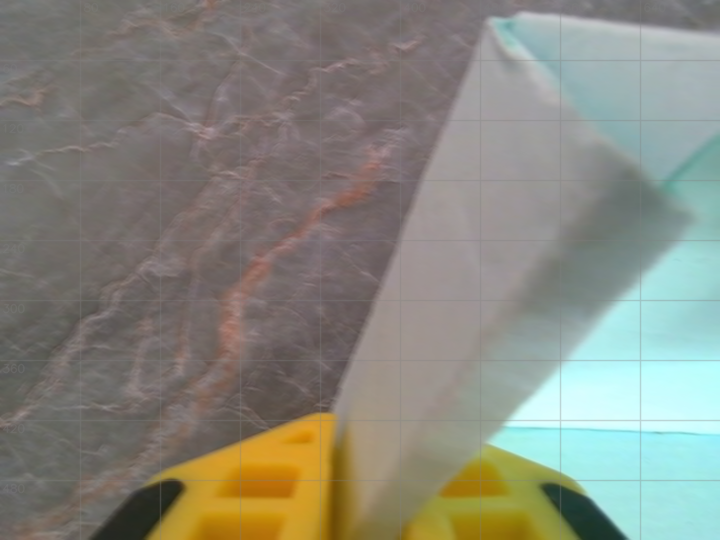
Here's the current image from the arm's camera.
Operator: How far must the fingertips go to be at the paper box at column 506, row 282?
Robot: About 2.5in
